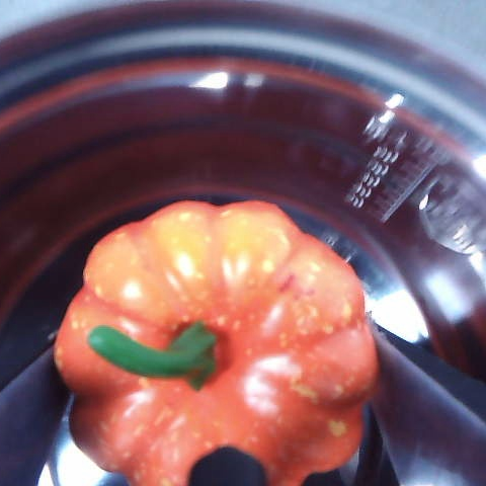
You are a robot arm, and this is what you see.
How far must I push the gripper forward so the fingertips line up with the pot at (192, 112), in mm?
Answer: 60 millimetres.
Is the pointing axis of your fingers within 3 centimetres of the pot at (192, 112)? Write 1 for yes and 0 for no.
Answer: 0
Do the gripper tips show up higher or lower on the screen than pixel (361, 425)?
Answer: Higher.
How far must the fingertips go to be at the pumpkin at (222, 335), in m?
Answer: 0.031 metres.
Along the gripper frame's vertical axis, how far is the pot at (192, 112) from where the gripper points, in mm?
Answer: Up 56 millimetres.
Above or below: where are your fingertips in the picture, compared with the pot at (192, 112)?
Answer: Below.
